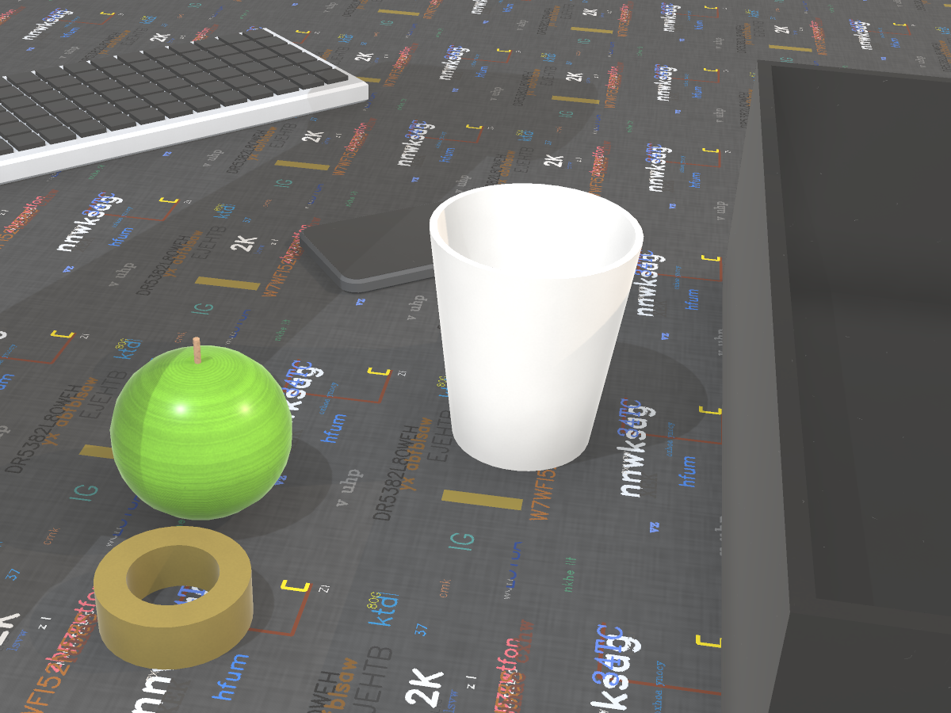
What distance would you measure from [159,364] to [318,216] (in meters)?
0.267

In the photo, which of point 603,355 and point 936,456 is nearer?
point 603,355

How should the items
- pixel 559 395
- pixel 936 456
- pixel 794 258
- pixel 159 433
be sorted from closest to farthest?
pixel 159 433 → pixel 559 395 → pixel 936 456 → pixel 794 258

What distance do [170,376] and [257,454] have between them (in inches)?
1.69

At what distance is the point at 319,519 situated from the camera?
0.545 meters

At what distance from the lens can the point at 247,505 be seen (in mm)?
529

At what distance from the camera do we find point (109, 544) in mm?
526

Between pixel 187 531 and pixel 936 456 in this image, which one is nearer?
pixel 187 531

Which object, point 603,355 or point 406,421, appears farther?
point 406,421

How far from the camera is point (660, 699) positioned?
0.471m

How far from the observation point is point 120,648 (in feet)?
1.552

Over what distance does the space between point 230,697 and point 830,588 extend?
0.223m

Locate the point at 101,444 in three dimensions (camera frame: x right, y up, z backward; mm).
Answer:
(-156, -37, -581)

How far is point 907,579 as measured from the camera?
52.6 centimetres

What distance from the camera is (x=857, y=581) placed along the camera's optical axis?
1.719 ft

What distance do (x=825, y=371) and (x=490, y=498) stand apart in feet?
0.619

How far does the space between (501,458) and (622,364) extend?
105mm

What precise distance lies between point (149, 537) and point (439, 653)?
0.113 meters

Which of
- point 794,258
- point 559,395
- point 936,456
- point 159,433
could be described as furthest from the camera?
point 794,258

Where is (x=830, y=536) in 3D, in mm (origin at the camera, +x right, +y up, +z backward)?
(139, -71, -546)

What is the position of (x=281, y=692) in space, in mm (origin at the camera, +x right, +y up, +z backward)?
(-65, -112, -466)

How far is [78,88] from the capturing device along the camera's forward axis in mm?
876

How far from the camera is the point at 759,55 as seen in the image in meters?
1.042
